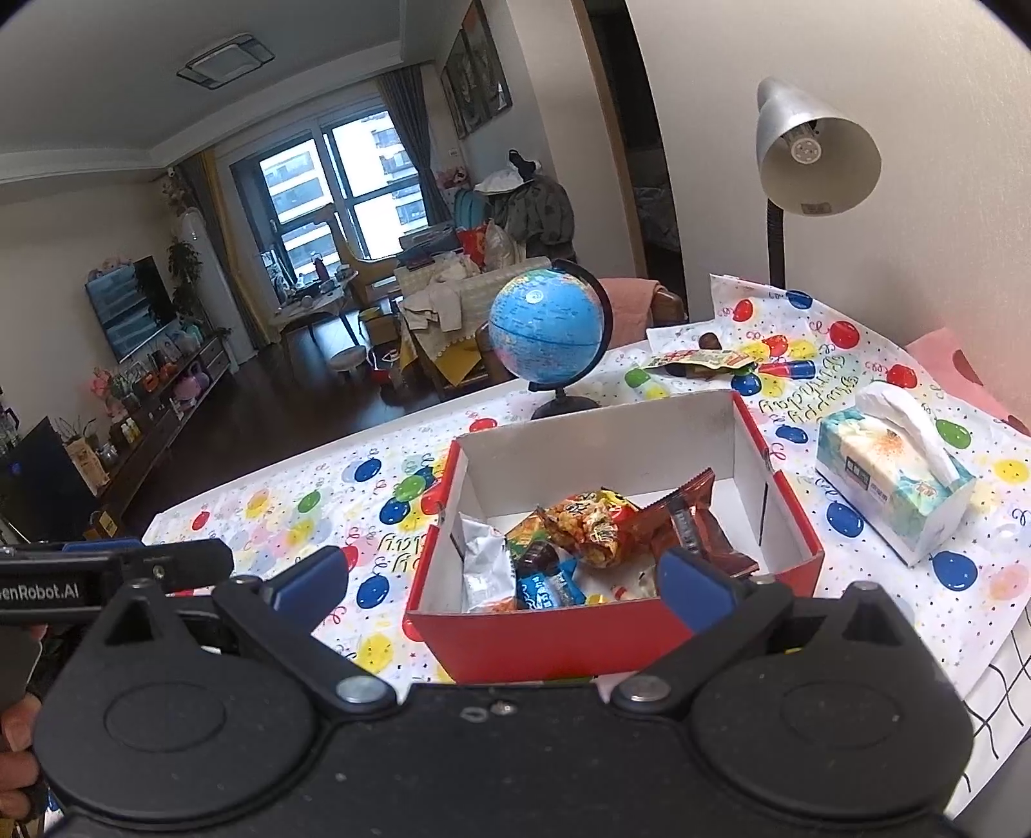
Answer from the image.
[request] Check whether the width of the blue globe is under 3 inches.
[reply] Nope.
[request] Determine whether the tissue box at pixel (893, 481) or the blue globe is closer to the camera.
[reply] The tissue box.
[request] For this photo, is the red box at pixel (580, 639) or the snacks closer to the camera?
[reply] The red box.
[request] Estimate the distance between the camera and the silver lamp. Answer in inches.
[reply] 14.2 inches.
